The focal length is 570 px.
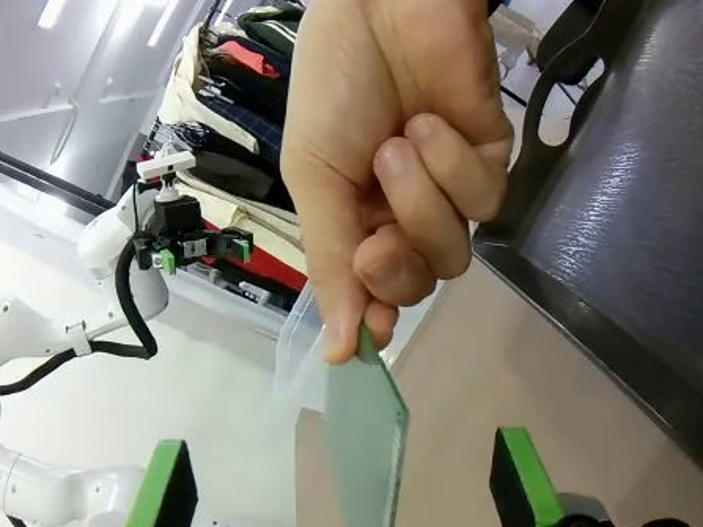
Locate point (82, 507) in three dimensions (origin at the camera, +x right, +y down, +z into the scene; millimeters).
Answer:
(-434, 392, 788)

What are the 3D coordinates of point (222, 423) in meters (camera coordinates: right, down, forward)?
(-0.453, 0.564, 1.913)

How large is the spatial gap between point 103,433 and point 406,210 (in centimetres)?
203.7

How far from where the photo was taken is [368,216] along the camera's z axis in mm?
217

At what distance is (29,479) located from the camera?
751 millimetres

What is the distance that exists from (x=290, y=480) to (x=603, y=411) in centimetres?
186.6

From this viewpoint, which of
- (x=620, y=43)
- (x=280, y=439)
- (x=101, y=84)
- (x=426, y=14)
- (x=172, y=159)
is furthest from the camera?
(x=101, y=84)

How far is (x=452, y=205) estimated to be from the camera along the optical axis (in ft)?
0.664

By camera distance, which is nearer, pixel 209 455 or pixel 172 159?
pixel 172 159

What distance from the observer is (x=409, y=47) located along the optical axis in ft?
0.623

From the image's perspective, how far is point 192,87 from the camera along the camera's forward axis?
1682 mm

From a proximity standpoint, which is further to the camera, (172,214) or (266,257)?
(266,257)

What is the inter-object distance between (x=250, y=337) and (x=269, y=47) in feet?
3.366

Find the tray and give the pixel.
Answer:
(678,257)

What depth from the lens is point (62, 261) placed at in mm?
1778

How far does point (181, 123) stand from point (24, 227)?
71.1 centimetres

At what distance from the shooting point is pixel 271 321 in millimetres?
2248

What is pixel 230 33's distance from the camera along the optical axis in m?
1.686
